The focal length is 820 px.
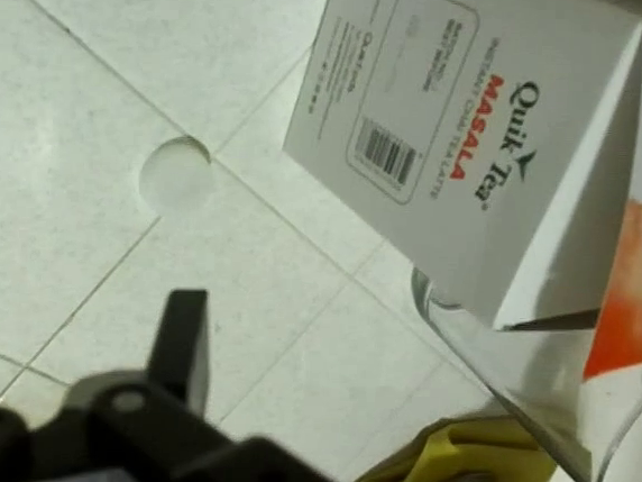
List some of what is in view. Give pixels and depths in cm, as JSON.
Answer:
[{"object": "yellow cloth", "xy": [475, 461], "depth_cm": 52.4}, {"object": "box", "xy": [482, 125], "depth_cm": 24.9}]

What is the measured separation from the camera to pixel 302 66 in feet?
1.048

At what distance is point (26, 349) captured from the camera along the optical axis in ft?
1.026

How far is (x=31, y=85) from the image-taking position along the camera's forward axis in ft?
0.864

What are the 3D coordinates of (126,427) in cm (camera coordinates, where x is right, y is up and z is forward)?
(-2.6, -2.5, 10.8)

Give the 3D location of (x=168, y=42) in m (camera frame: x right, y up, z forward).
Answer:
(-0.053, 0.069, 0.283)

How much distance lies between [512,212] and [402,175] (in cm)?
4.7

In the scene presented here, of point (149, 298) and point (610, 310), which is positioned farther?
point (149, 298)

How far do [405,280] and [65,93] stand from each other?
209mm

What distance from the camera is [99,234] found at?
30.6 centimetres

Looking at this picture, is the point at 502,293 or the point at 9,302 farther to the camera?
the point at 9,302

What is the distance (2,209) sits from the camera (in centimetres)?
27.9

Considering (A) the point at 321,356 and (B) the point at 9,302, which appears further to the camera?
(A) the point at 321,356

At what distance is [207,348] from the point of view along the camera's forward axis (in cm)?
15.0

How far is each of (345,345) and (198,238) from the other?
121mm

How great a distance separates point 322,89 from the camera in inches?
12.26

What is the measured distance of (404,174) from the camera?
0.906 ft

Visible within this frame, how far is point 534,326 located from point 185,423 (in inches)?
6.71
